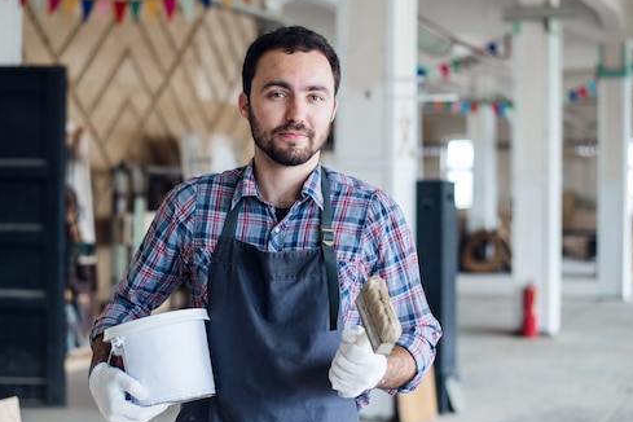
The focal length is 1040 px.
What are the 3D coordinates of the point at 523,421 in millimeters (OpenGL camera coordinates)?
(1073, -1090, -5405)

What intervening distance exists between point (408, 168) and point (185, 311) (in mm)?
4151

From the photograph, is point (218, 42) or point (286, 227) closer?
point (286, 227)

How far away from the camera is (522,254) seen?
883cm

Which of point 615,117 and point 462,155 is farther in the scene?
point 462,155

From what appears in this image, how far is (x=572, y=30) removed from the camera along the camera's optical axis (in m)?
14.0

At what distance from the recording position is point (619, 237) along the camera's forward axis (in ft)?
39.1

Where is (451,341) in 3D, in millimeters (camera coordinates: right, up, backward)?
(747, -722, -5789)

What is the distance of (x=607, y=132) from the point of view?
12140 mm

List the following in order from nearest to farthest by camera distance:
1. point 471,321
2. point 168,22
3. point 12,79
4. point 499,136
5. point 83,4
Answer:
point 12,79 < point 83,4 < point 168,22 < point 471,321 < point 499,136

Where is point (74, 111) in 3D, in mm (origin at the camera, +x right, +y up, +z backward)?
(-1684, 689, -7223)

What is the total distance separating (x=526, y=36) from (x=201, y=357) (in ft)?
26.1

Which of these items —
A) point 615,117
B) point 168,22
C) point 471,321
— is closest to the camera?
point 168,22

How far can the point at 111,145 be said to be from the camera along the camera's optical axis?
759 centimetres

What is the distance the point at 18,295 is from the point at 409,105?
2321 millimetres

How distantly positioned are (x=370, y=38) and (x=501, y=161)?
1987cm

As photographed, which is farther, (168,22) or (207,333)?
(168,22)

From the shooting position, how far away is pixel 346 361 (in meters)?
1.52

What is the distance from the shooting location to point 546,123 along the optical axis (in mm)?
8852

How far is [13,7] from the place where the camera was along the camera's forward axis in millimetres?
6459

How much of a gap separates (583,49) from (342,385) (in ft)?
52.2

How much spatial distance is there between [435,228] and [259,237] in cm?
419

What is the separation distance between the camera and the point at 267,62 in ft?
5.53
